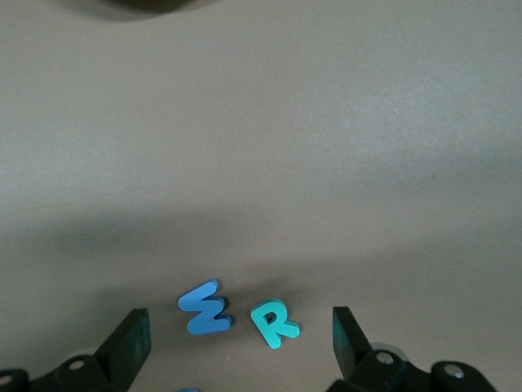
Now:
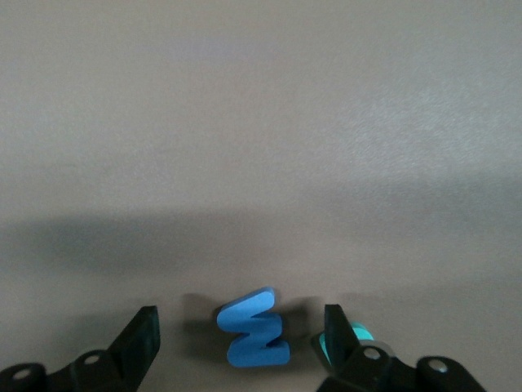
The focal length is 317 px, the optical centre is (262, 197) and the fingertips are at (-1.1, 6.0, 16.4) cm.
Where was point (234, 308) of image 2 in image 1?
[189, 295]
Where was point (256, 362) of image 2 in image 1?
[207, 330]
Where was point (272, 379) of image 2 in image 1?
[220, 341]
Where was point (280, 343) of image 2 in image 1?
[223, 316]
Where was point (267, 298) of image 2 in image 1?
[211, 286]
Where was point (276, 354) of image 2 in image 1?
[220, 323]
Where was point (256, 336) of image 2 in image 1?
[206, 313]
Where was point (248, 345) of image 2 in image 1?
[201, 319]
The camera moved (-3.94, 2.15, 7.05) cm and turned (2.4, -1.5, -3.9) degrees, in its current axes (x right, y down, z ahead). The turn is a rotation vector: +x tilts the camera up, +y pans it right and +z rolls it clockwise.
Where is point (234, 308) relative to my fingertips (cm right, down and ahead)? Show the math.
In image 1: (189, 295)
Lens distortion: small
With the camera's turn undone = (189, 295) rotated by (-2.4, 1.5, 3.9) degrees = (190, 304)
Disparity in x = 190 - 234 = -44 px
Pixels from centre = 190 - 262 = -72 px
Depth = (focal length · move right - pixels from centre · move ahead) / disparity = (317 · (-3.94) - (-72) · 7.05) / (-44) = (-1248.98 - (-507.6)) / (-44) = -741.38 / (-44) = 16.8 cm
Right of the camera = (x - centre x) · depth / focal length = (234 - 262) · 16.8 / 317 = -1.5 cm
Down from the camera = (y - centre y) · depth / focal length = (308 - 197) · 16.8 / 317 = 5.9 cm
Offset = (right, down, depth) - fingertips = (-1.5, 5.9, 16.8) - (-1.1, 6.0, 16.4) = (-0.4, -0.1, 0.4) cm
If I closed now, would that point be between the fingertips? maybe
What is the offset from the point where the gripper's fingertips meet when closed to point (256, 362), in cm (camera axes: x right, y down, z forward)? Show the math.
In image 1: (207, 330)
Lens distortion: small
With the camera's turn undone = (207, 330) rotated by (-2.4, 1.5, 3.9) degrees = (205, 341)
Disparity in x = 205 - 256 = -51 px
Pixels from centre = 205 - 262 = -57 px
Depth = (focal length · move right - pixels from centre · move ahead) / disparity = (317 · (-3.94) - (-57) · 7.05) / (-51) = (-1248.98 - (-401.85)) / (-51) = -847.13 / (-51) = 16.6 cm
Right of the camera = (x - centre x) · depth / focal length = (256 - 262) · 16.6 / 317 = -0.3 cm
Down from the camera = (y - centre y) · depth / focal length = (362 - 197) · 16.6 / 317 = 8.6 cm
Offset = (right, down, depth) - fingertips = (-0.3, 8.6, 16.6) - (-1.1, 6.0, 16.4) = (0.8, 2.6, 0.2) cm
If I closed now, would that point be between the fingertips? no
